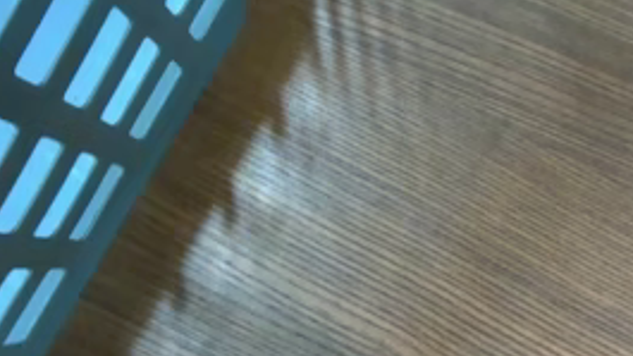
If I'm looking through this camera, how far away is the point at column 426, row 266? 28.3 centimeters
Depth reading at the point at column 187, row 84? 28.5 centimeters
Is it the point at column 75, row 201 or the point at column 111, row 297 that's closer to the camera? the point at column 75, row 201
Tell me how far into the scene the point at column 622, row 252 sits, measured from the camera. 26.8 centimeters
